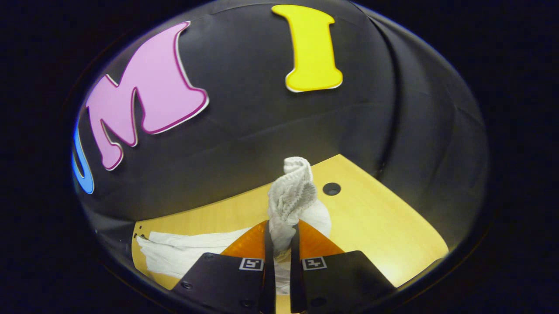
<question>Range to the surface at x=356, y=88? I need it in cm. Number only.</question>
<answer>40.0</answer>
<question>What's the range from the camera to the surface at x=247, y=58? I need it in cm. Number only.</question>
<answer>22.9</answer>
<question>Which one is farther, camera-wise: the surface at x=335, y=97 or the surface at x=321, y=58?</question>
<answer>surface at x=335, y=97</answer>
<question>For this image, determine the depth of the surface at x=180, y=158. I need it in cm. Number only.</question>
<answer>31.9</answer>
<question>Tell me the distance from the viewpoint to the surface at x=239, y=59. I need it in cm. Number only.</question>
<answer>22.3</answer>
